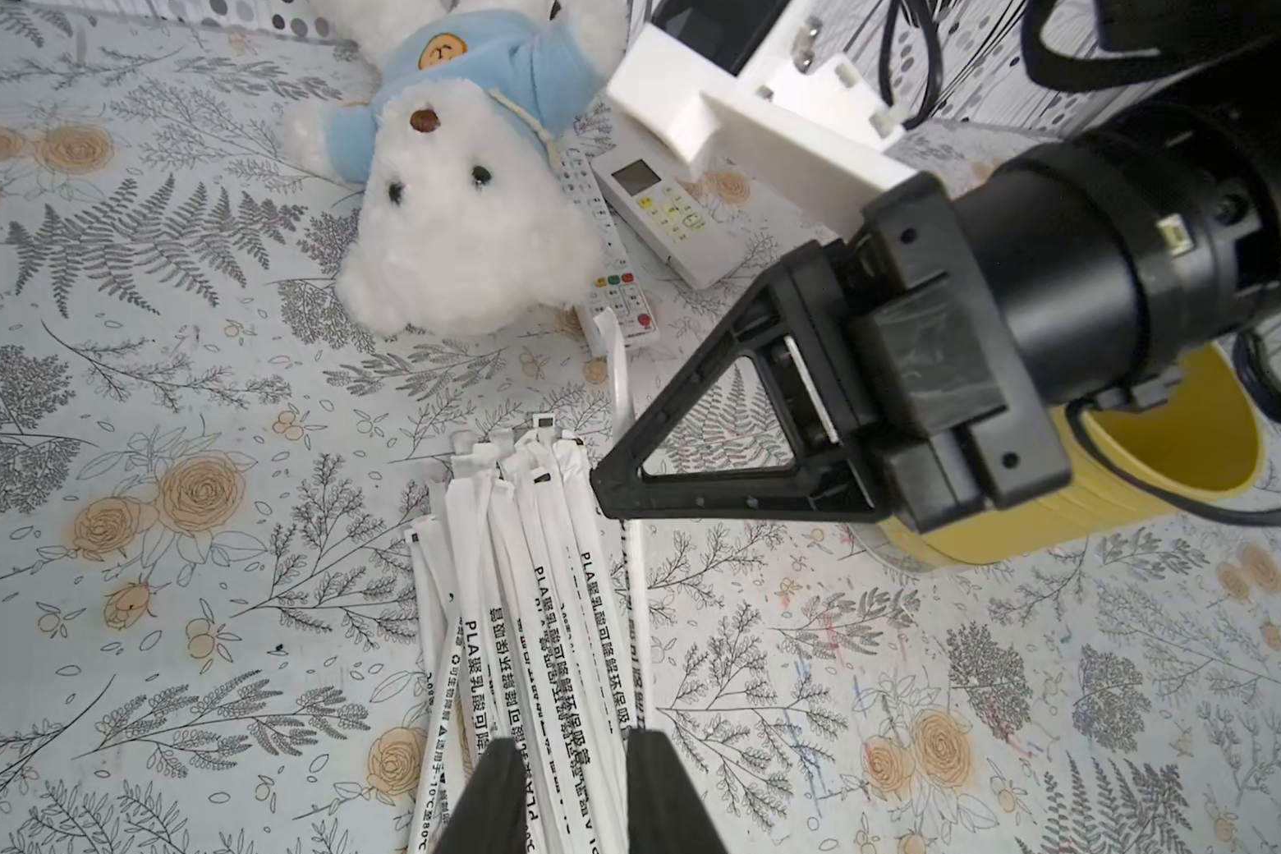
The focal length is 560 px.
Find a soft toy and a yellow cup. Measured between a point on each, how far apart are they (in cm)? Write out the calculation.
Soft toy: pixel (475, 242), depth ≈ 28.4 cm
Yellow cup: pixel (1192, 444), depth ≈ 27.1 cm
Offset across the image ≈ 36.6 cm
Depth offset = 28.4 − 27.1 = 1.3 cm
Total distance = √(offset across the image² + depth offset²) = √(36.6² + 1.3²) = 36.6 cm
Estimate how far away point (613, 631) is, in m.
0.296
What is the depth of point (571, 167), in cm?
40.5
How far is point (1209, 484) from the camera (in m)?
0.248
